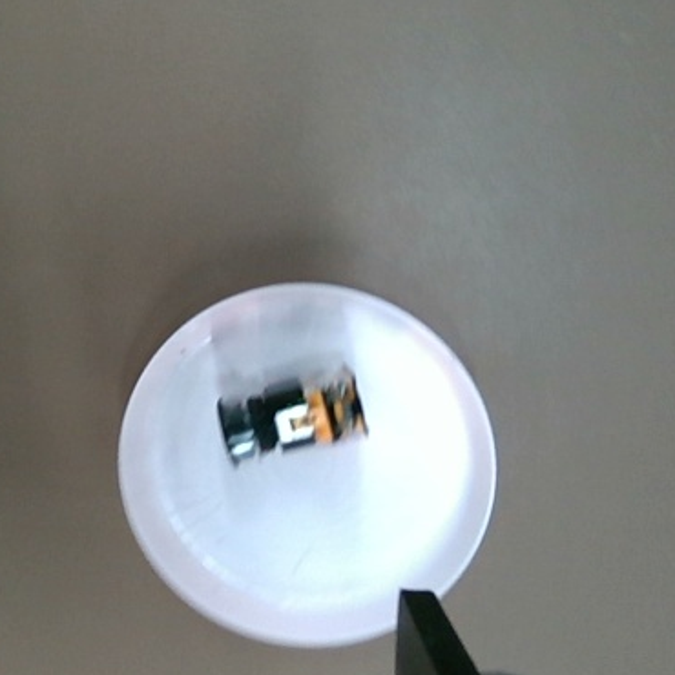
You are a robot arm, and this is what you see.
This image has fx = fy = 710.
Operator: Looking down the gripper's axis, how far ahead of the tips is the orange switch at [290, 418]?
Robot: 158 mm from the fingertips.
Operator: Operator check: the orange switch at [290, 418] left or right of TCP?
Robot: Right, I think.
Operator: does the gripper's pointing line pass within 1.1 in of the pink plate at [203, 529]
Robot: No
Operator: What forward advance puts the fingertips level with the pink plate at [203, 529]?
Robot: Close to 202 mm.
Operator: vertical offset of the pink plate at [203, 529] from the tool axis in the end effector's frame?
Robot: Move the gripper 59 mm down.
